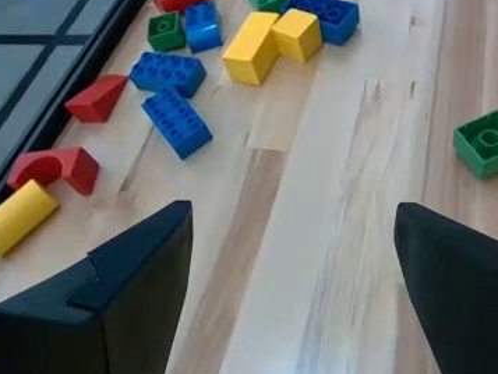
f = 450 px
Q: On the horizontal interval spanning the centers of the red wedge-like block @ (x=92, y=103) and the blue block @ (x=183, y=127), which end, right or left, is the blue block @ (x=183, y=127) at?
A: right
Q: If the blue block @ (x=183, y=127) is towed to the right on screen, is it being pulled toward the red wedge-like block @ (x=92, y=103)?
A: no
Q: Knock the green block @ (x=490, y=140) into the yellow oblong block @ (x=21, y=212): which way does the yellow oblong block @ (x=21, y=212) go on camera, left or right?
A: left
